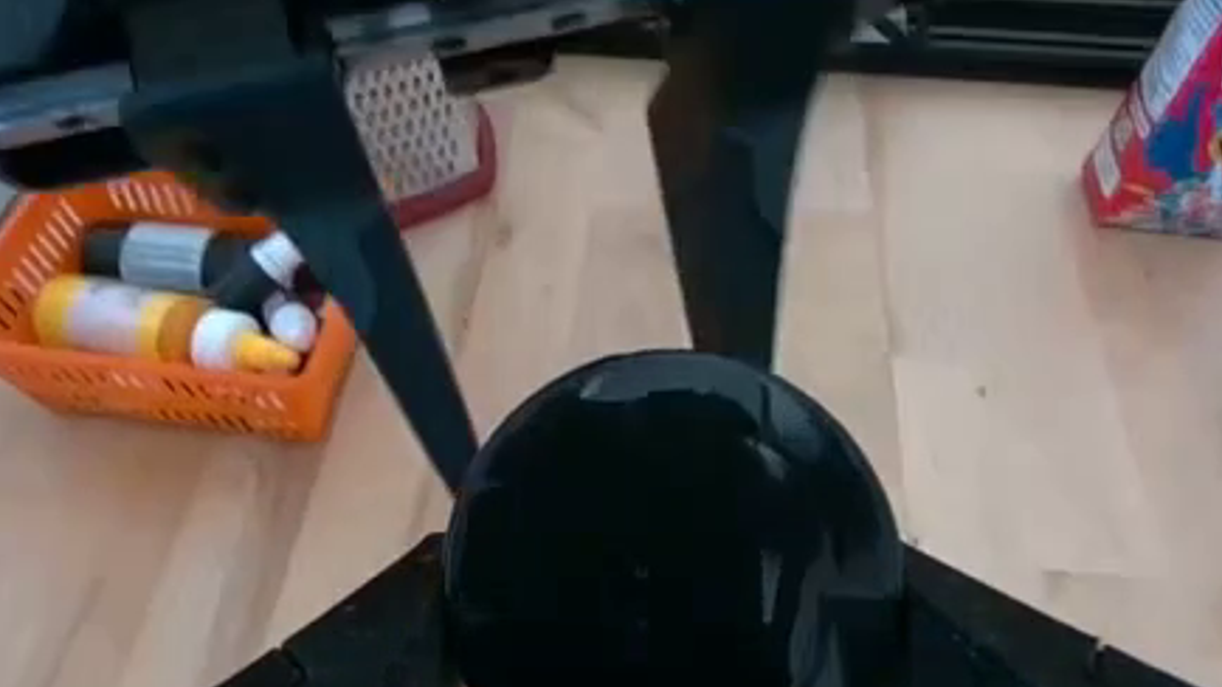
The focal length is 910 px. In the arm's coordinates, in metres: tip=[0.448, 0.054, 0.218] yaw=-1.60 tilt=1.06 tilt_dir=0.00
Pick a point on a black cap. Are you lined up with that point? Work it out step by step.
Black cap: pixel (671, 587)
Going straight down, the gripper lands at: (650, 567)
Offset right in the image ≈ 0.000 m
Offset up in the image ≈ -0.012 m
Image right, in the arm's axes = (cos(yaw), sin(yaw)) = (cos(-1.60), sin(-1.60)) = (-0.029, -1.000)
Image up, in the arm's axes = (-sin(yaw), cos(yaw)) = (1.000, -0.029)
Move = offset right × image right + offset up × image up = 0.000 × (-0.029, -1.000) + (-0.012) × (1.000, -0.029) = (-0.012, 0.000) m
New position = tip + move = (0.448, 0.054) + (-0.012, 0.000) = (0.436, 0.054) m
Length of the move = √((-0.012)² + 0.000²) = 0.012 m
Lined up (within 0.02 m)? 0.012 < 0.02, so yes
